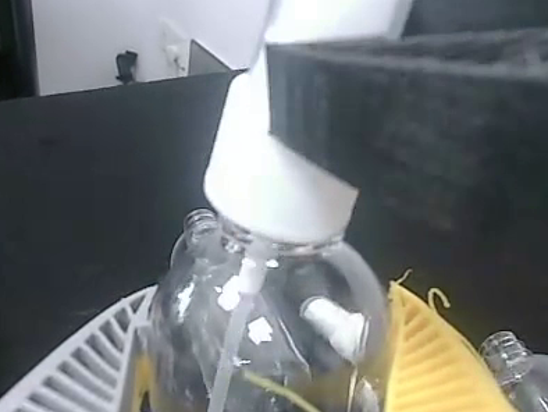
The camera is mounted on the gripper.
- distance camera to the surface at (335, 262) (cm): 10.8
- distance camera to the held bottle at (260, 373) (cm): 9.8
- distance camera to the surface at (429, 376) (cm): 9.9
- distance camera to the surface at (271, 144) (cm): 9.9
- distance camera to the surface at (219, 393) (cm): 10.0
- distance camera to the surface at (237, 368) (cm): 9.9
